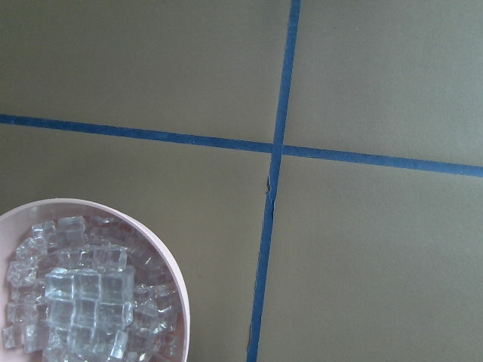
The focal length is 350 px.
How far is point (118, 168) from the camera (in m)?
0.37
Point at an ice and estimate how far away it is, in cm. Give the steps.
Position in the image: (12, 333)
Opposite edges: (13, 325), (13, 347)
Apparent span = 347 - 325 = 22 px
True span: about 2.0 cm
Depth = focal length * true span / apparent span = 350 * 2.0 / 22 = 31.8 cm
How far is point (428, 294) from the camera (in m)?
0.35
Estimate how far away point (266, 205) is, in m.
0.36
